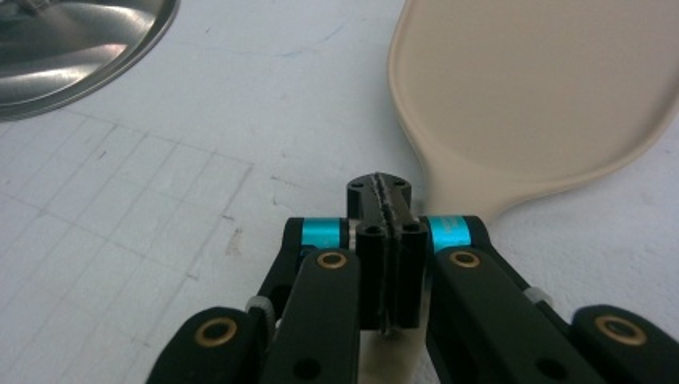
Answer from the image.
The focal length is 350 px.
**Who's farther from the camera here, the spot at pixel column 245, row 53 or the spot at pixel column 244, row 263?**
The more distant is the spot at pixel column 245, row 53.

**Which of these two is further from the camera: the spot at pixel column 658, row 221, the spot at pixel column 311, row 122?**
The spot at pixel column 311, row 122 is farther.

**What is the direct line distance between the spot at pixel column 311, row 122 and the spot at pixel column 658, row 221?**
Estimated: 12.3 cm.

